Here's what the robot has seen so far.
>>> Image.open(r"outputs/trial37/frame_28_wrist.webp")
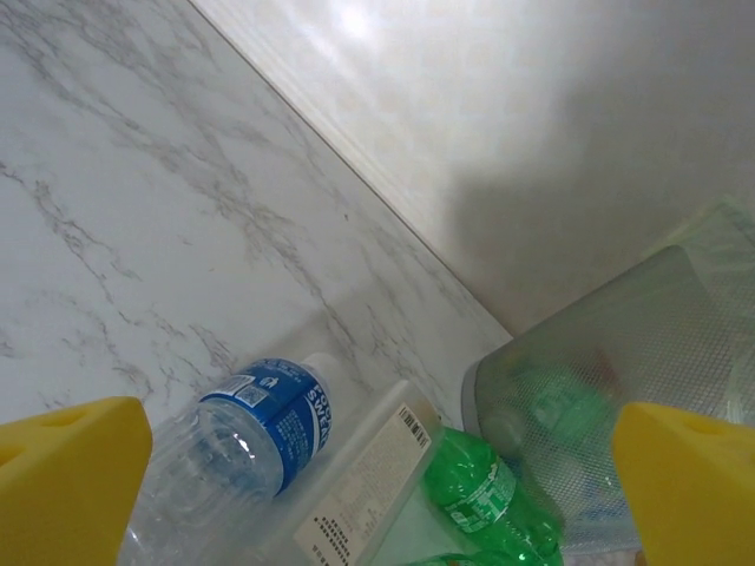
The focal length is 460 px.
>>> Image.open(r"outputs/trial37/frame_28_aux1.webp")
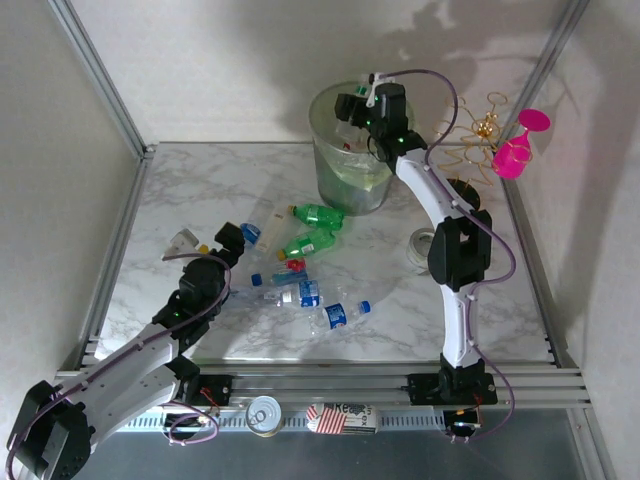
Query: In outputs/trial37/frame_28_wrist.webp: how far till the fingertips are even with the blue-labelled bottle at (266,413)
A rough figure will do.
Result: 0.09 m.
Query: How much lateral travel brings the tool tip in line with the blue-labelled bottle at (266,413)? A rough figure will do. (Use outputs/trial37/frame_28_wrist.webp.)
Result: 0.06 m left.
